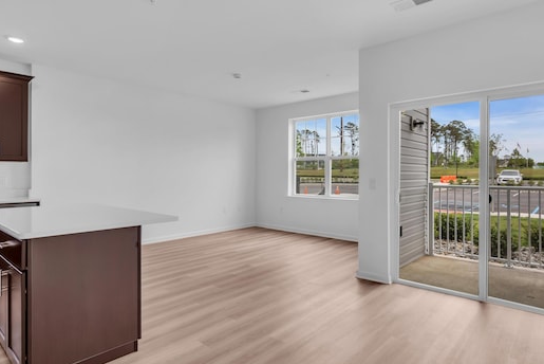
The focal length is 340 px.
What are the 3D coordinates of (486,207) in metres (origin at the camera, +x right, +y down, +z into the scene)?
(2.08, 0.25, 3.26)

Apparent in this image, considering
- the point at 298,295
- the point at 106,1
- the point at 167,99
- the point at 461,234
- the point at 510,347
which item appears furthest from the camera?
the point at 167,99

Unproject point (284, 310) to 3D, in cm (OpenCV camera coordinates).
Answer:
(12, 115, 311)

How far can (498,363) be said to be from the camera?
220 cm

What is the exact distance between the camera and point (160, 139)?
20.3 feet

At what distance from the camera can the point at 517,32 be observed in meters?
2.91

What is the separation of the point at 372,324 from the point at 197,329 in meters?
1.41

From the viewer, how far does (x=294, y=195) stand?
7.32 meters

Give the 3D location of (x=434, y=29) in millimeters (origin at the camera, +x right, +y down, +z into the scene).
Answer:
(1634, -1531, 3353)

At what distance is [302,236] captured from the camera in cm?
668

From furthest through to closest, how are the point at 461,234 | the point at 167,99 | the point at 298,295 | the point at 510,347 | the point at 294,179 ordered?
the point at 294,179
the point at 167,99
the point at 461,234
the point at 298,295
the point at 510,347

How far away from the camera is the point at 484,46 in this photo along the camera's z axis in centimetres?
310

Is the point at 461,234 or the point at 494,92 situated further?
the point at 461,234

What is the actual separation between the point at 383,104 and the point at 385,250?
1637 millimetres

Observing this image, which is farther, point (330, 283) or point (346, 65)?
point (346, 65)

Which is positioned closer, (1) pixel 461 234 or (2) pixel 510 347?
(2) pixel 510 347

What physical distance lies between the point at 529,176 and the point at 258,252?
3.61 meters

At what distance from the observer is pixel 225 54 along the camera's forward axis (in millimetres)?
4262

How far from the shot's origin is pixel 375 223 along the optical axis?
3913 mm

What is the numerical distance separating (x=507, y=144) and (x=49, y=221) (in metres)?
3.77

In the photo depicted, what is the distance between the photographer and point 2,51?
4259mm

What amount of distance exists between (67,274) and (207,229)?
4.84 meters

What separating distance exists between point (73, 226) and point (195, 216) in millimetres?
4775
